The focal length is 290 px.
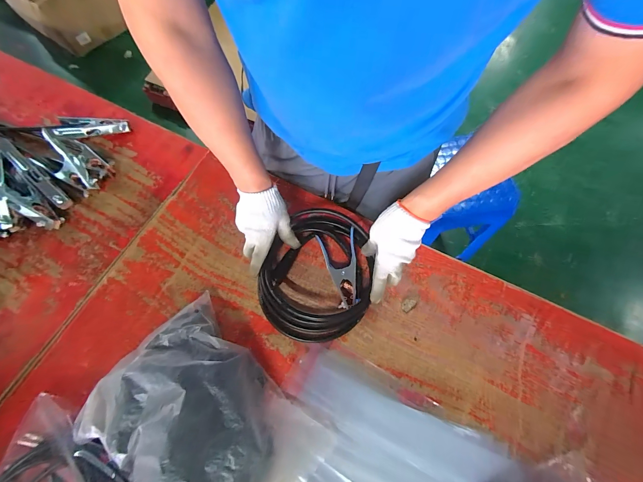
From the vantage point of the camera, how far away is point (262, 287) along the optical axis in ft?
1.756

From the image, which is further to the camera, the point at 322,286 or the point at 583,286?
the point at 583,286

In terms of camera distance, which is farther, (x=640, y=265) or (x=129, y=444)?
(x=640, y=265)

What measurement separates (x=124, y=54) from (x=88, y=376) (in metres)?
2.148

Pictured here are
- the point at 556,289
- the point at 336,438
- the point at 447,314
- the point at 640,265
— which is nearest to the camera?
the point at 336,438

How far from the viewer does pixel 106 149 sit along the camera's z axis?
2.163 ft

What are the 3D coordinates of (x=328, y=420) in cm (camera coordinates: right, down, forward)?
(1.1, 29.5, 46.7)

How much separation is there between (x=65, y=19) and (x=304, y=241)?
2.207 m

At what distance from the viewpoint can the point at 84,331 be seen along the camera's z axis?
51.9 cm

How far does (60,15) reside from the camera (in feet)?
5.369

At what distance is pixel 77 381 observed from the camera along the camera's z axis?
48.0 centimetres

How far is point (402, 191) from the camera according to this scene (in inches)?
21.30

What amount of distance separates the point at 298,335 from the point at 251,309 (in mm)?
100

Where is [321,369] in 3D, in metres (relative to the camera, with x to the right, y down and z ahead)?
(0.000, 0.228, 0.505)

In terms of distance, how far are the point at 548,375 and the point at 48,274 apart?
935 millimetres

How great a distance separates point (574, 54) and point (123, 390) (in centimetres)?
68.3

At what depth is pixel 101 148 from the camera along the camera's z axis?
0.660 m

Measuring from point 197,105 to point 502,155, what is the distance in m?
0.392

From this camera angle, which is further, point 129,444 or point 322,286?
point 322,286

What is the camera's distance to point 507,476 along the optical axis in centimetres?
43.8

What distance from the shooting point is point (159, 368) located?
0.416m

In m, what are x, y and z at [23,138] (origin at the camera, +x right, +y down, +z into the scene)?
(-0.696, -0.240, 0.666)

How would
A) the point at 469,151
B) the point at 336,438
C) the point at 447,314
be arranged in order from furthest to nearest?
the point at 447,314, the point at 336,438, the point at 469,151
